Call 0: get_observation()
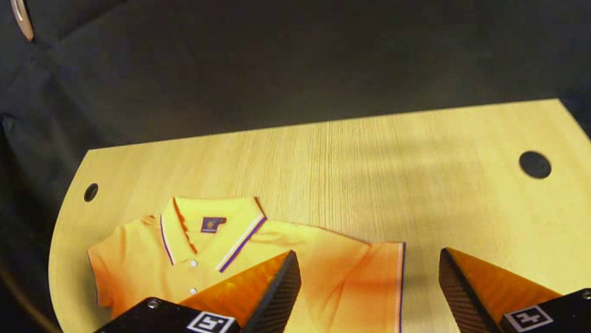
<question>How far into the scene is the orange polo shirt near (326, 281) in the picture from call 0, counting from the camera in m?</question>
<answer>0.272 meters</answer>
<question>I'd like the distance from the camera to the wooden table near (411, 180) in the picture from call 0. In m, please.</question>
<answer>0.321 meters</answer>
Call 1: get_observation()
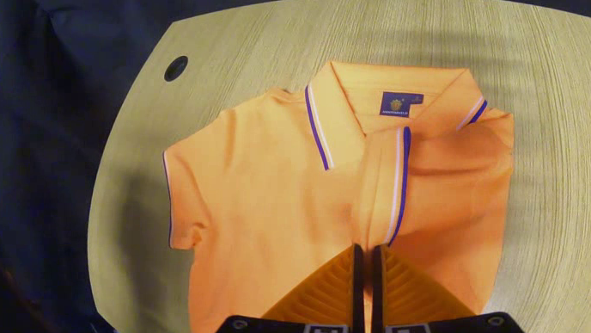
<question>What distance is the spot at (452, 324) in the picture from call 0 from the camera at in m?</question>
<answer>0.200 meters</answer>
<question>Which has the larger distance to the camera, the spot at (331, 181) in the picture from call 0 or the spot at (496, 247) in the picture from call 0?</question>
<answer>The spot at (331, 181) in the picture from call 0</answer>
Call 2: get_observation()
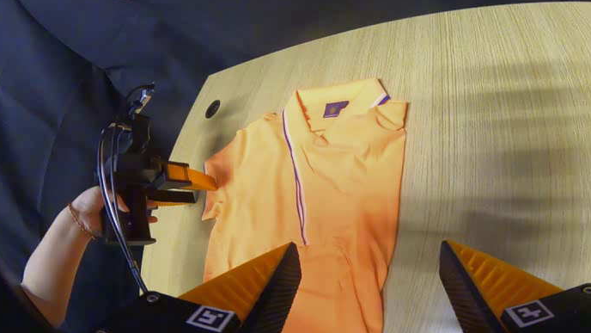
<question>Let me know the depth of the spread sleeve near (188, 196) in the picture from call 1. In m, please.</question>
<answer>0.310 meters</answer>
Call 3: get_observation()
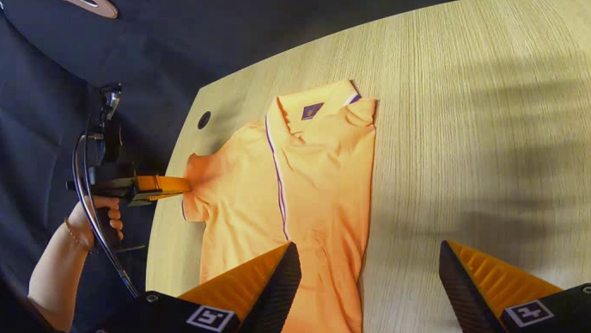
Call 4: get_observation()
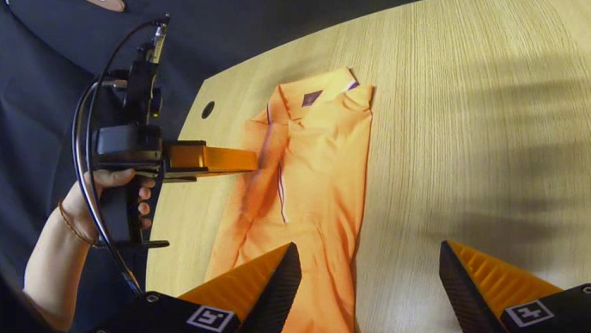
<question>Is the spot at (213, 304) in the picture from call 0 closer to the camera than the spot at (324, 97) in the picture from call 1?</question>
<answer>Yes</answer>
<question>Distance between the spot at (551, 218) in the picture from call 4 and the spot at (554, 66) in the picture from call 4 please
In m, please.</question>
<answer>0.188 meters</answer>
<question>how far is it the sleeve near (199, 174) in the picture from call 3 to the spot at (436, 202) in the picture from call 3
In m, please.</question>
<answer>0.449 meters</answer>
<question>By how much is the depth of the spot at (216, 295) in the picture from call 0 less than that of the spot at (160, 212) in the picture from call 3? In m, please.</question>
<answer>0.559 meters</answer>
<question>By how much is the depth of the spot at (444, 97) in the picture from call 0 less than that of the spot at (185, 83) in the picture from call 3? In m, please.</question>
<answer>0.339 meters</answer>
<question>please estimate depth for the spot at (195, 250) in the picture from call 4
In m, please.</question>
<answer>0.489 meters</answer>
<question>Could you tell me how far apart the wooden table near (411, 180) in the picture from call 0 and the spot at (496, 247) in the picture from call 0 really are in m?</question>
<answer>0.143 meters</answer>
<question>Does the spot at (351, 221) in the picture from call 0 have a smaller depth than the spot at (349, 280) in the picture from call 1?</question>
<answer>No</answer>
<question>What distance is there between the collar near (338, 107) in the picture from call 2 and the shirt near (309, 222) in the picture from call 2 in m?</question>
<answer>0.178 meters</answer>
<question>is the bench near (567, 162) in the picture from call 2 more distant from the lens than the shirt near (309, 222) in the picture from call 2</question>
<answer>No</answer>
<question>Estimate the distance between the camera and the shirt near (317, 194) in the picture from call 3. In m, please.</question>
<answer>0.327 meters</answer>
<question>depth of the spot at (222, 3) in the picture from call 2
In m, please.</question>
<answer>0.424 meters</answer>
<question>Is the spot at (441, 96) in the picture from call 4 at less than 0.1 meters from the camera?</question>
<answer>No</answer>
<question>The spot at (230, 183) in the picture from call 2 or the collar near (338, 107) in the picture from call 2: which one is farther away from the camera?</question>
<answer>The spot at (230, 183) in the picture from call 2</answer>
